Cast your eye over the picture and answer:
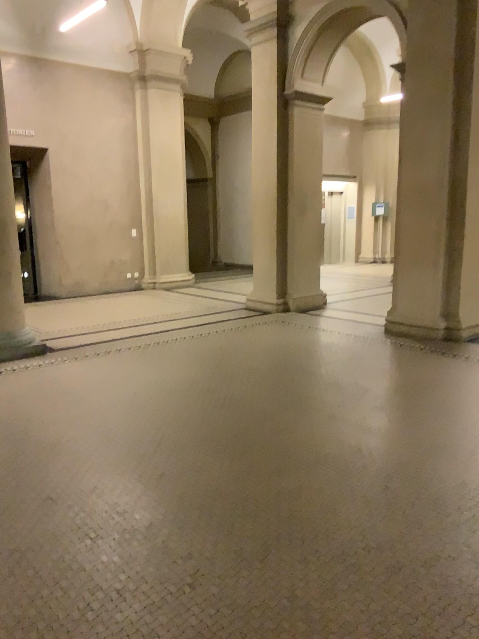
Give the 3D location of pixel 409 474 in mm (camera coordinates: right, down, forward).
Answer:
(937, 887, 2916)

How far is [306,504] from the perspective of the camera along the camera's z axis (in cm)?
264

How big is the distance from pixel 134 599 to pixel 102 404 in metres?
2.16

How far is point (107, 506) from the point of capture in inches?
104

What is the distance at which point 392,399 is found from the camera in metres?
4.06

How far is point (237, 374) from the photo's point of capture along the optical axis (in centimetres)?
476

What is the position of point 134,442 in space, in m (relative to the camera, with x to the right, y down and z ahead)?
(-0.66, 0.83, 3.40)

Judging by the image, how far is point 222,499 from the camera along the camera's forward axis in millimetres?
2699

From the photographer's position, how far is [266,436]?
3453 millimetres

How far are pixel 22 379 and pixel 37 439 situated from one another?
136 centimetres

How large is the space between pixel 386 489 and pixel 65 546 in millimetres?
1596

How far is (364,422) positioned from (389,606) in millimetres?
1749

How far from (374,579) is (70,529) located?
1360 millimetres

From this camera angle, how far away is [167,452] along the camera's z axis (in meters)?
3.25

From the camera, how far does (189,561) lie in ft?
7.31

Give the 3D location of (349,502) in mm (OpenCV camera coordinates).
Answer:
(553, 944, 2652)

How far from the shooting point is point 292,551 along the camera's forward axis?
7.48 feet
